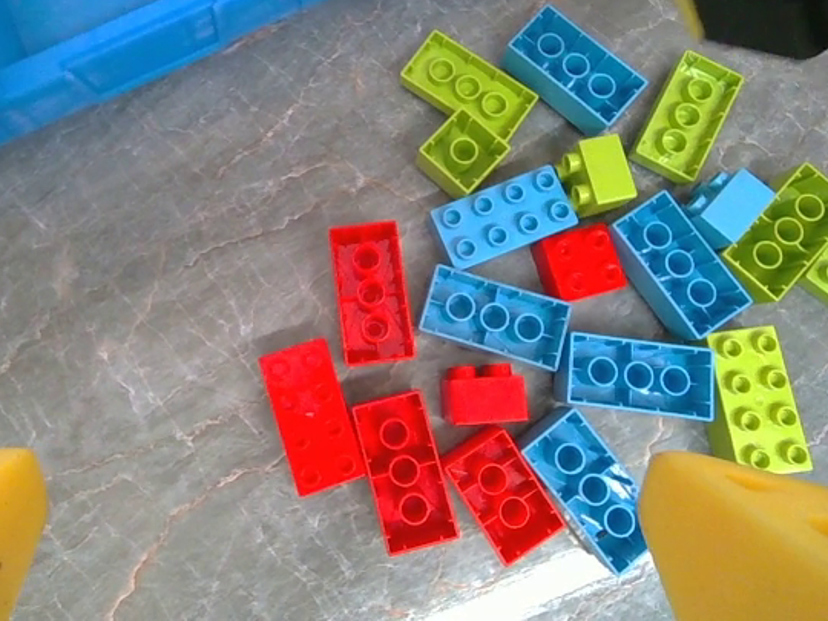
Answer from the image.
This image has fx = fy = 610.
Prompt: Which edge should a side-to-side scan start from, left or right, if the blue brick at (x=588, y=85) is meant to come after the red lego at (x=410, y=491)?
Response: Left

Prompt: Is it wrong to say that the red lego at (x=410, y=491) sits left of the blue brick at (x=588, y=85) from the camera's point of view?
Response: No

